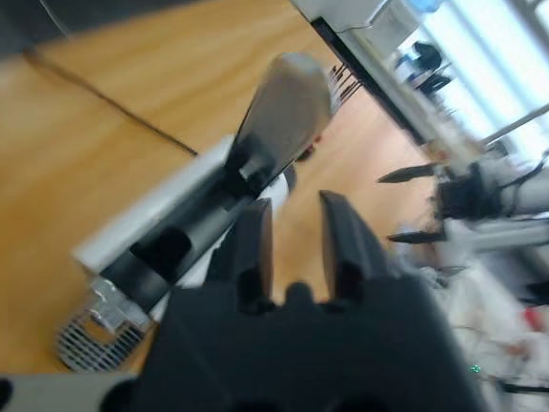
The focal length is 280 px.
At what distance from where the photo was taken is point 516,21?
1455 millimetres

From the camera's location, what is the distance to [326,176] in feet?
2.132

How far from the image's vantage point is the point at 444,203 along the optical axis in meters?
0.361

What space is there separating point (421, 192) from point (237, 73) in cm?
57.6

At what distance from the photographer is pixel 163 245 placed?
22.9 cm

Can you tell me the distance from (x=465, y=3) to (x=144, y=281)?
2.111 metres

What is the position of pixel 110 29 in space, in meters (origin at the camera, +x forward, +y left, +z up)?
(0.550, 0.301, 0.324)

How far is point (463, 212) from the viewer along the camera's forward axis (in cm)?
35.4

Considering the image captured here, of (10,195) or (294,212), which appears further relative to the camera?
(294,212)

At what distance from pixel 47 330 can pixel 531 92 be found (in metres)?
2.279

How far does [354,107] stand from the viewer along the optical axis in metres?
0.805

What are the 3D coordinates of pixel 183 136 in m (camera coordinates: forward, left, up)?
(0.529, 0.164, 0.124)

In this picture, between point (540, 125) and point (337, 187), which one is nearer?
point (337, 187)

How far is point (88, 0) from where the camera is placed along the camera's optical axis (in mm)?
1454

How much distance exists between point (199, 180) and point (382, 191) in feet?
1.873

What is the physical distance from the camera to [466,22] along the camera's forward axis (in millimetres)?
1582

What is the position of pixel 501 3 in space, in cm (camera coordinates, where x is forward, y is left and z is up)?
(145.1, -119.5, 106.8)

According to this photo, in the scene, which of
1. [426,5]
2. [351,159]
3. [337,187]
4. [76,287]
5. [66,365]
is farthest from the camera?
[426,5]

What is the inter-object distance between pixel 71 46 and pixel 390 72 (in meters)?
1.698

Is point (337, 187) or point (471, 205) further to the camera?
point (337, 187)

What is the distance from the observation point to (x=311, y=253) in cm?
54.8

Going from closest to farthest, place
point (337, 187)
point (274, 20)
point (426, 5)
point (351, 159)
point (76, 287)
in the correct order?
point (76, 287) → point (337, 187) → point (351, 159) → point (274, 20) → point (426, 5)

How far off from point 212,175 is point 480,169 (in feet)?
1.113
